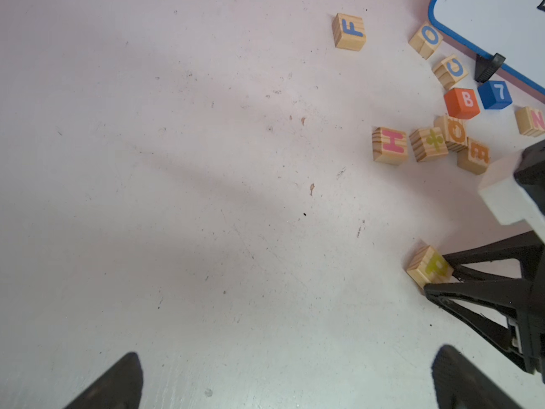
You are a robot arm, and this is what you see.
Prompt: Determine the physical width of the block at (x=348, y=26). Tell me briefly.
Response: I'd estimate 3.5 cm.

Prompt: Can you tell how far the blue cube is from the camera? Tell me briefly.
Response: The camera is 33.3 cm from the blue cube.

